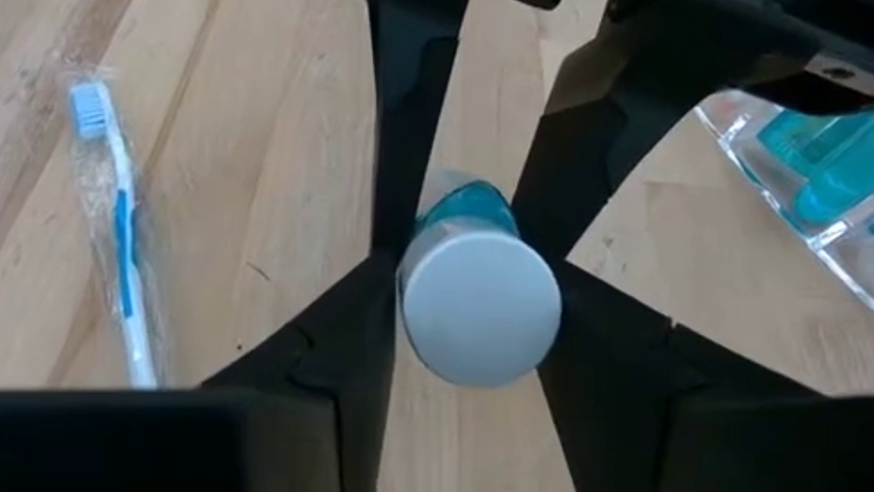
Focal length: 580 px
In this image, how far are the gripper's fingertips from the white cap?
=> 25 mm.
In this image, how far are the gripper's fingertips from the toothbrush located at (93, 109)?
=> 224 mm.
